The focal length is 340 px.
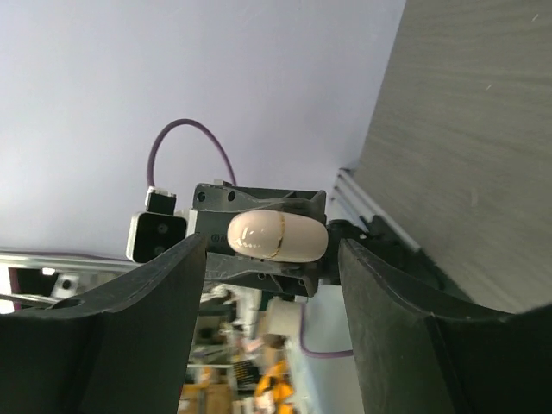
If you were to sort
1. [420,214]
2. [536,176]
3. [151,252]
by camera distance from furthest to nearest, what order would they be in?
[420,214] > [536,176] > [151,252]

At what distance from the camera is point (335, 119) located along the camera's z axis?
0.72 meters

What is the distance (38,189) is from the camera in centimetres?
68.1

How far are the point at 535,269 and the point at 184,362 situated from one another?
1.071ft

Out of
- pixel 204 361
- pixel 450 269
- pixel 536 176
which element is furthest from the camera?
pixel 204 361

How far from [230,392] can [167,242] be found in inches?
161.96

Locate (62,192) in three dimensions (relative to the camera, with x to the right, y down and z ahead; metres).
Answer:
(-0.444, -0.029, 0.693)

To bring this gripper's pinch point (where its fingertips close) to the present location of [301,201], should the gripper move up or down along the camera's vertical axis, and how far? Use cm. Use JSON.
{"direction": "up", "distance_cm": 2.1}

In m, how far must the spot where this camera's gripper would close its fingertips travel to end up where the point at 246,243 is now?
0.01

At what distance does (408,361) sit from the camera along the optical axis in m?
0.07

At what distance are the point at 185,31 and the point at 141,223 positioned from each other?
0.48 metres

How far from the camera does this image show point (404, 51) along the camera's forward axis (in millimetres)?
564

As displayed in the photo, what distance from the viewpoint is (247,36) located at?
0.63 meters

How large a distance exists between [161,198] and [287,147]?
478mm

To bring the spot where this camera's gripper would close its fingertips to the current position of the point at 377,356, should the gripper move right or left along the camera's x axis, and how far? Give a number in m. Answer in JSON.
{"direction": "right", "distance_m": 0.031}

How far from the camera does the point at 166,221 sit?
27.7cm

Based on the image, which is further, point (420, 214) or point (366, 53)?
point (366, 53)

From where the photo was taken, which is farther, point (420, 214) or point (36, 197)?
point (36, 197)

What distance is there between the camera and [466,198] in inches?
15.51

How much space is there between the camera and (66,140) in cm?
64.9

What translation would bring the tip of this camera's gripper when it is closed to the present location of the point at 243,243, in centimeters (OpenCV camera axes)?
(-1.3, -0.1, 1.0)

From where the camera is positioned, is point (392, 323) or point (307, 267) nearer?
point (392, 323)

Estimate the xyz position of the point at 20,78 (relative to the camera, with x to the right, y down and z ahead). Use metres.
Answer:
(-0.455, -0.226, 0.591)

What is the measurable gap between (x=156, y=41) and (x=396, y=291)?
0.66 m

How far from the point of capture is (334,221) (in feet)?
1.53

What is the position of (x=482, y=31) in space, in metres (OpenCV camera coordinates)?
(0.244, -0.208, 0.397)

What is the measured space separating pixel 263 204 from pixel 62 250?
28.79 inches
